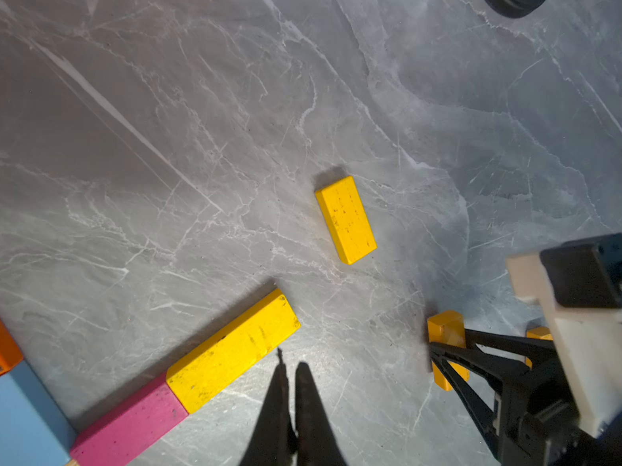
**Determine the physical width of the yellow block @ <248, 339>.
A: 3.2cm
B: 7.1cm
C: 15.6cm**
A

**Between the yellow brick @ <446, 324> and the yellow block @ <248, 339>, what's the distance?
A: 17.7cm
B: 72.9cm
C: 36.0cm
D: 8.7cm**
A

